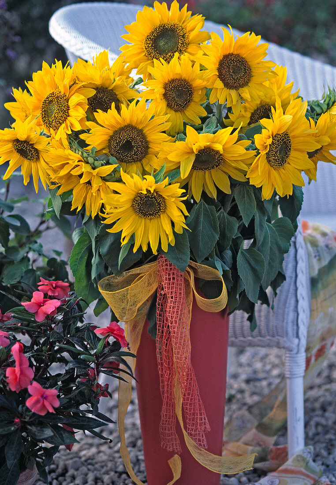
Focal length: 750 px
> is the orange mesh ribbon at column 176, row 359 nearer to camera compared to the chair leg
Yes
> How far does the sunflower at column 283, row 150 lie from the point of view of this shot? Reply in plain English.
The camera is 3.8 feet from the sunflower at column 283, row 150.
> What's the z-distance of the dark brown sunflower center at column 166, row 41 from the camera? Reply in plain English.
Depth: 4.0 feet.
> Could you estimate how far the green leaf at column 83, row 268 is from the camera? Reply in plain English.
4.4 feet or so.
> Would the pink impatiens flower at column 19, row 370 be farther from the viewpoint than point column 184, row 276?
No
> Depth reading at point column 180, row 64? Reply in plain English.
It's roughly 3.9 feet from the lens.
